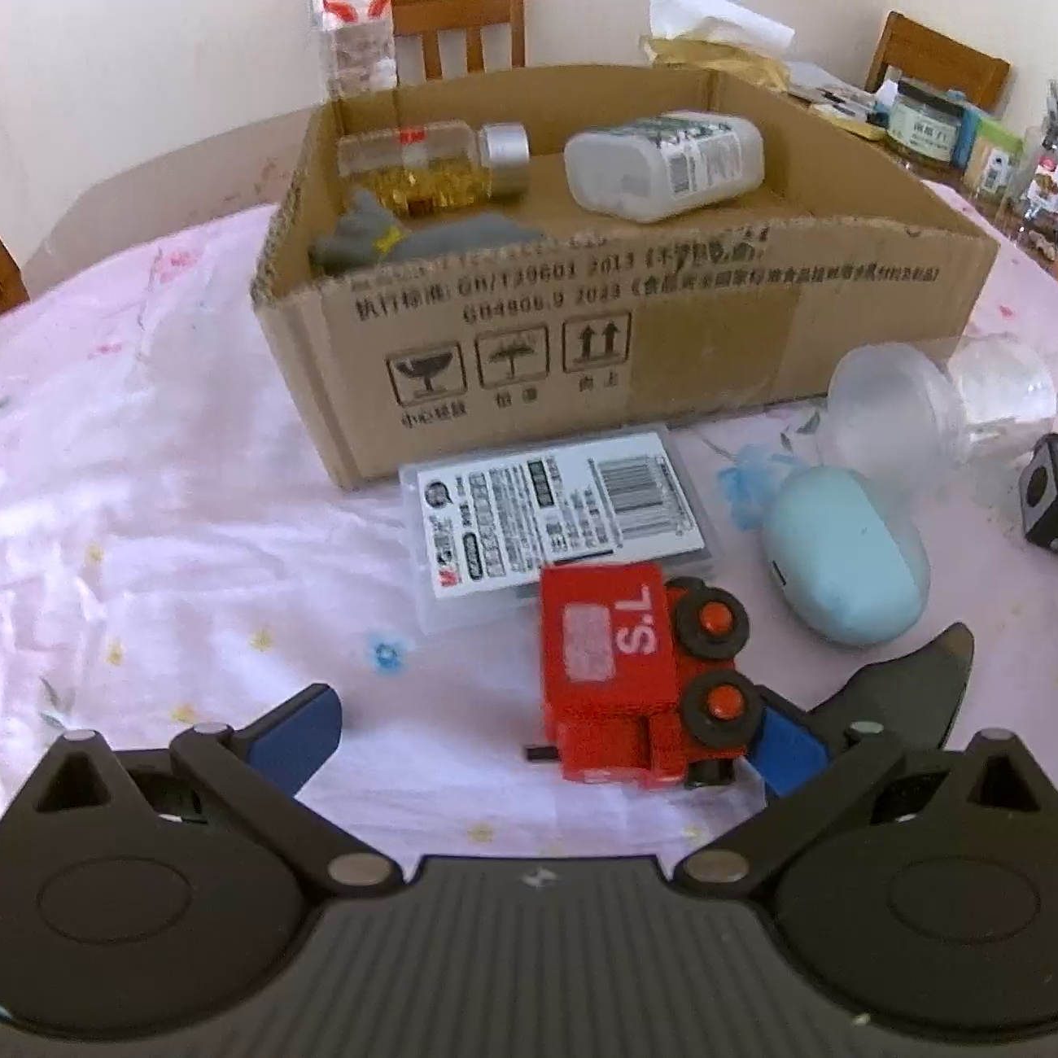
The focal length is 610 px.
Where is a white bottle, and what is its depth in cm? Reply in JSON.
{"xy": [647, 170], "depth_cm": 22.4}
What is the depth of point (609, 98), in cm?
30.1
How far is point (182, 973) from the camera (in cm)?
3.9
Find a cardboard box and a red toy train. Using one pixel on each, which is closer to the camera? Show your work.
Cardboard box: at (728, 306), depth ≈ 16.3 cm
Red toy train: at (647, 696), depth ≈ 12.2 cm
Compare the depths: 12.2 < 16.3
Answer: red toy train
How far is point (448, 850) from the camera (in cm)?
13.4
